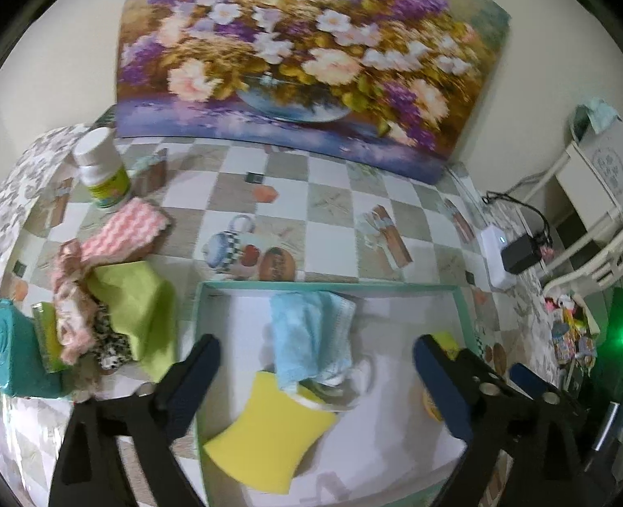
Compute the depth of the point at (256,316) in camera coordinates. In cm, please. Answer: It's roughly 22.8 cm from the lens.
Compute the depth of the point at (225,309) in camera coordinates. In cm, please. Answer: It's roughly 22.5 cm from the lens.
Compute the depth of the point at (389,437) in camera coordinates. In cm, please. Answer: It's roughly 19.1 cm from the lens.
